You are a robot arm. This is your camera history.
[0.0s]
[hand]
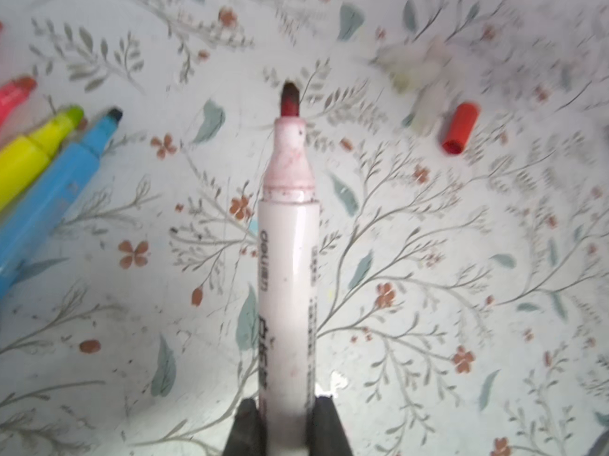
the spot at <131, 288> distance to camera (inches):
5.7
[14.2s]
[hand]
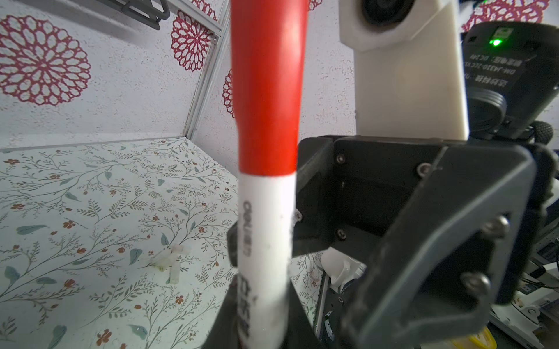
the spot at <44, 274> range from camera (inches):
11.2
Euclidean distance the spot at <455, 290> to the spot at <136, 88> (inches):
30.2
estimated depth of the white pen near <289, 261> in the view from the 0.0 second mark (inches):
2.9
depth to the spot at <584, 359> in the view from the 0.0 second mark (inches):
10.6
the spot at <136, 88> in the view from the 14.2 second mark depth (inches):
24.1
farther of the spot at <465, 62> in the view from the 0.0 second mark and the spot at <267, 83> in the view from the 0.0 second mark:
spot at <465, 62> in the view from the 0.0 second mark
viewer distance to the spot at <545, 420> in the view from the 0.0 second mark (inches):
9.5
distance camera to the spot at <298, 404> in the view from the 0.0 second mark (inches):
3.2
